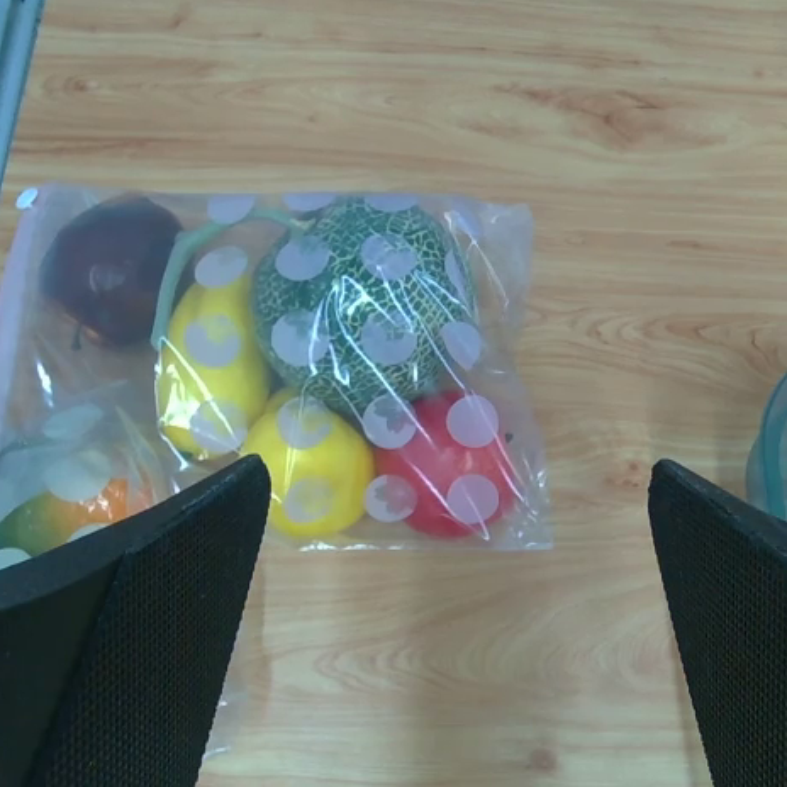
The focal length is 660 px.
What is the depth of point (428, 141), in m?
0.480
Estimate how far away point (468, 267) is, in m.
0.334
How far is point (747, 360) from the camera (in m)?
0.450
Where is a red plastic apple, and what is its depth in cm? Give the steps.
Location: (448, 477)
Edge pixels: (438, 396), (444, 537)
Apparent span = √((444 − 438)² + (537 − 396)²) = 141 px
Physical span ≈ 7.3 cm
Distance = focal length × physical span ÷ apparent span = 660 × 7.3 ÷ 141 = 34.2 cm
